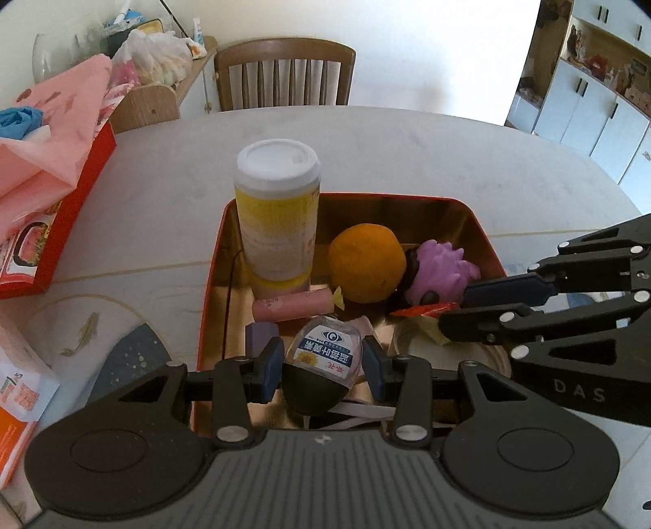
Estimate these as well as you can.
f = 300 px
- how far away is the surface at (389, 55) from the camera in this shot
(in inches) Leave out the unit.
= 35.3
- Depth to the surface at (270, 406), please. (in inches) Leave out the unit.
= 6.8
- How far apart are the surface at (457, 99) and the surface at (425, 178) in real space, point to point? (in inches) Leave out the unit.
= 42.1
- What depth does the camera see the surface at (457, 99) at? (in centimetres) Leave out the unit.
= 106.9
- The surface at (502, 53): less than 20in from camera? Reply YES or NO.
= NO
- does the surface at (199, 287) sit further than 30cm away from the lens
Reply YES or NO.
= NO
